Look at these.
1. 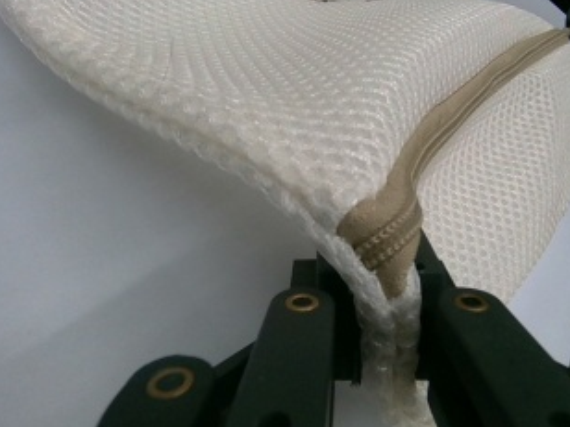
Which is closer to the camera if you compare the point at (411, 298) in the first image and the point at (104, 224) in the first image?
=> The point at (411, 298) in the first image.
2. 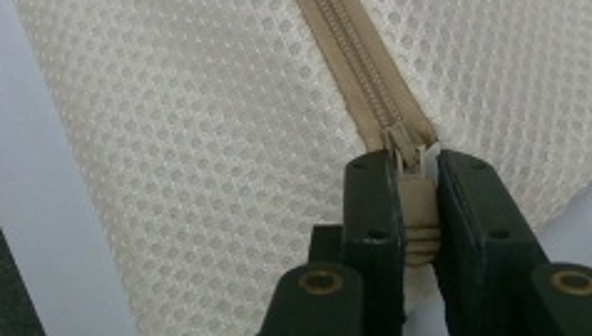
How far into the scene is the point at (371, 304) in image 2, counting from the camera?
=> 75 millimetres.
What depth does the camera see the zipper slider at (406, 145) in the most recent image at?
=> 99 millimetres.
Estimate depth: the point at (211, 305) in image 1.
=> 99 millimetres.
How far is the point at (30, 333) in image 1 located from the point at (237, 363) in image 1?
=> 46 millimetres.
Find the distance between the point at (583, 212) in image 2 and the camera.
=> 119 millimetres.
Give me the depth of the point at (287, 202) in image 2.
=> 104 millimetres.
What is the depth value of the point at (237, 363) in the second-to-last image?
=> 65 millimetres.
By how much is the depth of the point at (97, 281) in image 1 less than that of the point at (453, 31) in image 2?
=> 30 millimetres.
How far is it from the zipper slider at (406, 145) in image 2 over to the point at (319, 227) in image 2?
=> 25 millimetres.
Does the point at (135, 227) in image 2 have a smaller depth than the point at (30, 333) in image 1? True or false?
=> False.
